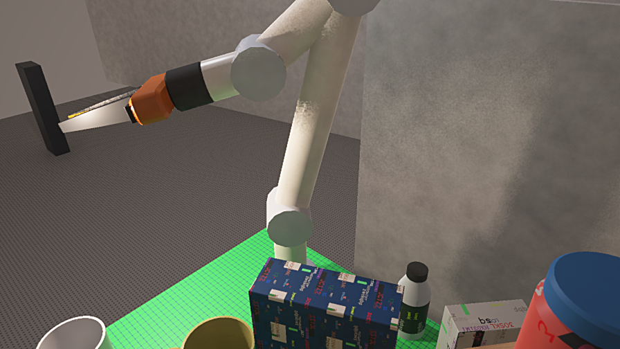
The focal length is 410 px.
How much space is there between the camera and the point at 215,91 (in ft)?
1.720

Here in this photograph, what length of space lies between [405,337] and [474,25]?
0.570 metres

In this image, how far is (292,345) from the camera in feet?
1.495

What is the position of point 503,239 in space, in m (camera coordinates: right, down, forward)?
(0.425, 0.144, 0.896)

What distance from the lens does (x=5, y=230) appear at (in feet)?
7.633

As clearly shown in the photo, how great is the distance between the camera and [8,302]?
6.116ft

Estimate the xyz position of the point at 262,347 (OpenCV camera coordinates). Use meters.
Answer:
(-0.055, 0.201, 0.475)

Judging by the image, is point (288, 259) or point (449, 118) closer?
point (288, 259)

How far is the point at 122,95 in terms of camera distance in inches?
21.63

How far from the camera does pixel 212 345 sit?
0.572m

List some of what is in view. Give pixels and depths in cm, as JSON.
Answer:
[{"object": "bottle", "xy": [414, 301], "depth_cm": 58.4}]

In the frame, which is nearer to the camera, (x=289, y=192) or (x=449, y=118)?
(x=289, y=192)

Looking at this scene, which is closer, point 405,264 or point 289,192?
point 289,192

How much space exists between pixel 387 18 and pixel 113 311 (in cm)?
168.8

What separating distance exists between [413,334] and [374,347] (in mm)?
234

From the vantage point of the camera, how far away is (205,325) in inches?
21.59

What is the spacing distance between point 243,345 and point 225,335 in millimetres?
29

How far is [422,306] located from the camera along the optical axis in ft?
1.935
